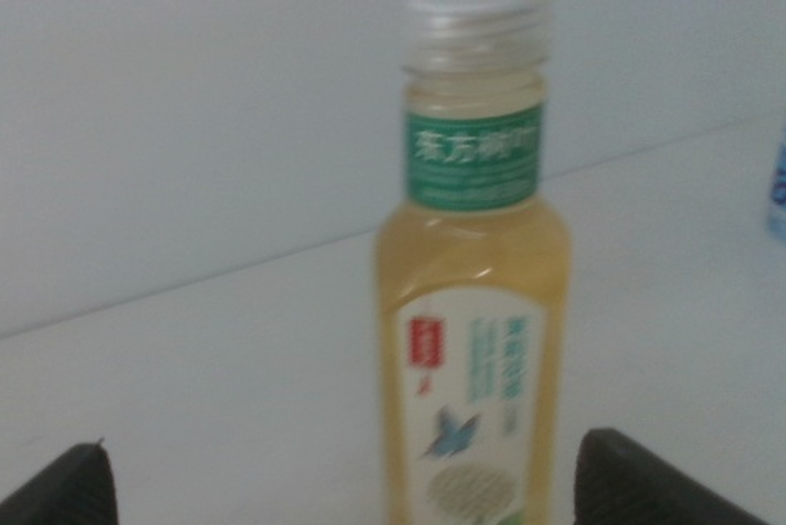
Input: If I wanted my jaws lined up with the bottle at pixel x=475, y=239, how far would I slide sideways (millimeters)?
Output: 42 millimeters to the right, more or less.
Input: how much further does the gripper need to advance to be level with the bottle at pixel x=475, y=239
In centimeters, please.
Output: Close to 11 centimeters.
